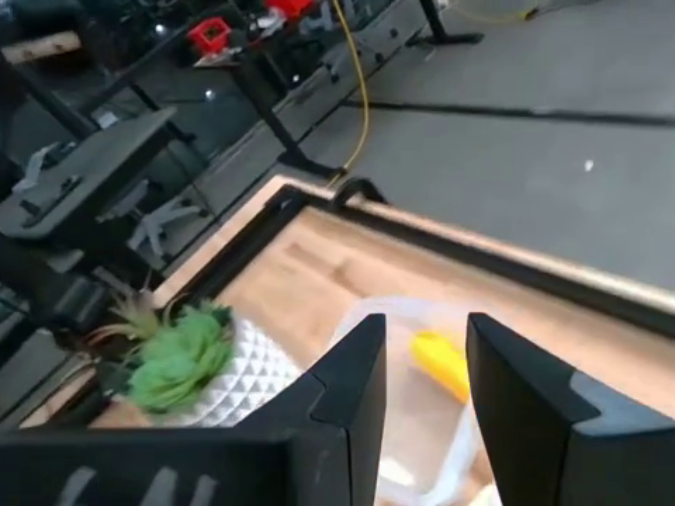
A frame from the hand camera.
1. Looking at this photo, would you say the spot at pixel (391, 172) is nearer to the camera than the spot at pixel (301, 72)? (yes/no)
yes
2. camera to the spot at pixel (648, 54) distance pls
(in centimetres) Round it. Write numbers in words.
one hundred ninety-seven centimetres
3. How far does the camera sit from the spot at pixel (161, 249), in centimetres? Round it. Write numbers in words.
three hundred seventeen centimetres
